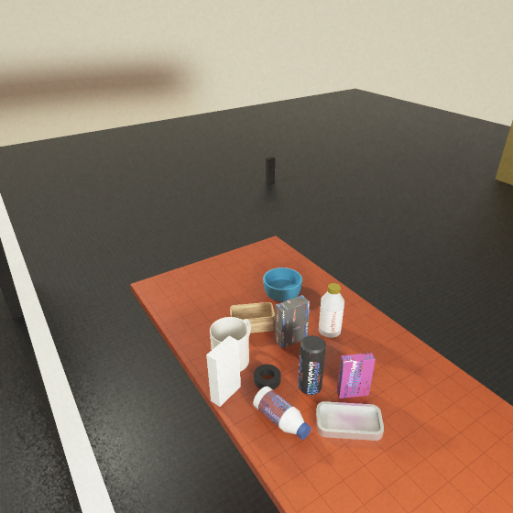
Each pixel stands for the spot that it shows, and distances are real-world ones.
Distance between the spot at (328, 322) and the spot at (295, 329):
8.7 cm
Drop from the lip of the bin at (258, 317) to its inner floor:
4.6 cm
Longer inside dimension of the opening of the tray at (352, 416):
11.9 cm
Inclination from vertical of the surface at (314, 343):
90 degrees
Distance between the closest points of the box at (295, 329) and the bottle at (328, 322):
4.0 cm
